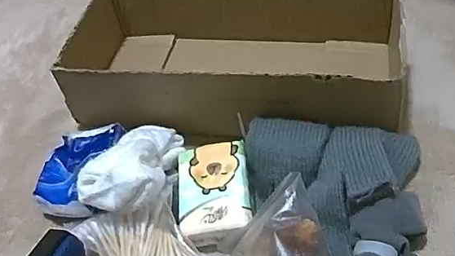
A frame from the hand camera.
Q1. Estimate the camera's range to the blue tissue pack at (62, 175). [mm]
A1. 329

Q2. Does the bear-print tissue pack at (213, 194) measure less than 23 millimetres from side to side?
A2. no

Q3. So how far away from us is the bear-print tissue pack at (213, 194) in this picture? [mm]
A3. 307

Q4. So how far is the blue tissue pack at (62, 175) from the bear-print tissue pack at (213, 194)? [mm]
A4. 116

